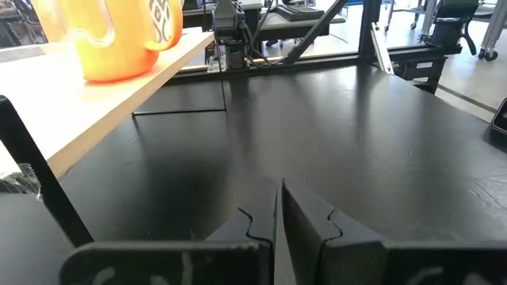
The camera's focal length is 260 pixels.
> gripper to the small handle @ (152, 46): go left or go right?
Options: left | right
left
> Report the horizontal and vertical correction that brings the gripper in line with the orange handled mug @ (112, 28).
Options: left: 11.4 cm and down: 7.2 cm | right: 11.4 cm and up: 7.2 cm | right: 11.4 cm and down: 7.2 cm | left: 11.4 cm and up: 7.2 cm
left: 11.4 cm and up: 7.2 cm
> How far is the orange handled mug @ (112, 28) in front of your fingers, counting only the gripper's forward direction?
Options: 21.2 cm | 89.4 cm | 43.5 cm | 10.3 cm
10.3 cm
> What distance is the small handle @ (152, 46) from the camera at?
Options: 22.3 cm | 42.1 cm
22.3 cm
